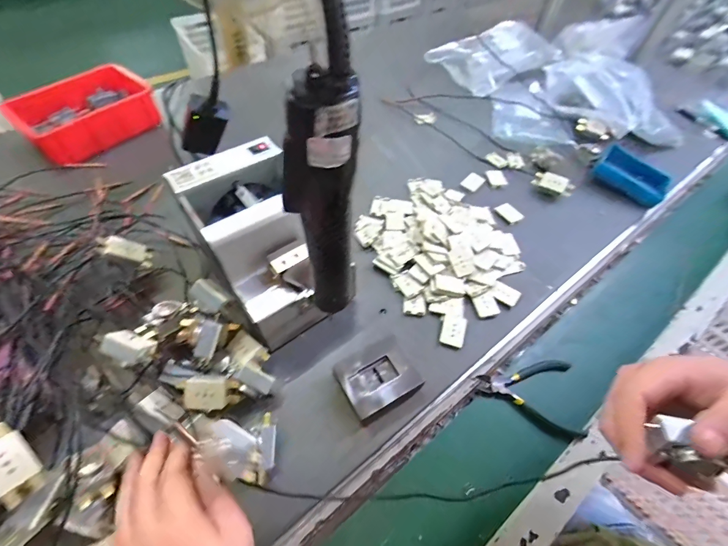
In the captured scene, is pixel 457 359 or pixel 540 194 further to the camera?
pixel 540 194

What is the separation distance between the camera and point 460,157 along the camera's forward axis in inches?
24.13

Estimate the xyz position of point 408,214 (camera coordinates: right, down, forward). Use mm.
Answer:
(68, -89, 518)

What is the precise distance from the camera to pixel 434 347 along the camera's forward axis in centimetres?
41.7

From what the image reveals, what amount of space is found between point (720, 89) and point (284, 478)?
5.088 feet

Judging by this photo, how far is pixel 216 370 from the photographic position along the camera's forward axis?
360 millimetres

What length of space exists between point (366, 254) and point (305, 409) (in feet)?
0.71

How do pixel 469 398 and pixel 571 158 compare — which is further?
pixel 571 158

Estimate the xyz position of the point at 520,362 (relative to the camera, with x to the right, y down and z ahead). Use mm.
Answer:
(203, 115, 441)

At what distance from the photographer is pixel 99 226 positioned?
45.6 cm

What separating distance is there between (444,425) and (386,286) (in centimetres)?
18.3

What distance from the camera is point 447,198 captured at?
0.53 meters

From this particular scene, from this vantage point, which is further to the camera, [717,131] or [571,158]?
[717,131]

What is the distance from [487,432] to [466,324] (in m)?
0.13

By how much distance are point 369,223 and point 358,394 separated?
25.8 centimetres

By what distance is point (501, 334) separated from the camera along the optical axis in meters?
0.43

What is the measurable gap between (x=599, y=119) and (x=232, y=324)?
0.69 m

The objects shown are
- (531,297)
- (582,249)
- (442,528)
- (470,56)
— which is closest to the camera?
(442,528)

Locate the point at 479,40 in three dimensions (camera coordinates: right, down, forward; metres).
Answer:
(0.243, -0.489, 0.717)

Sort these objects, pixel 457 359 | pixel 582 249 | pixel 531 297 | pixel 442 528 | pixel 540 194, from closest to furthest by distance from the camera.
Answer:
pixel 442 528 < pixel 457 359 < pixel 531 297 < pixel 540 194 < pixel 582 249

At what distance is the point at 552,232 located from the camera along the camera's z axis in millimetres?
629

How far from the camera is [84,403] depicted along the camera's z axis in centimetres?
34.2

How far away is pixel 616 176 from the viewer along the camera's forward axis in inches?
22.22
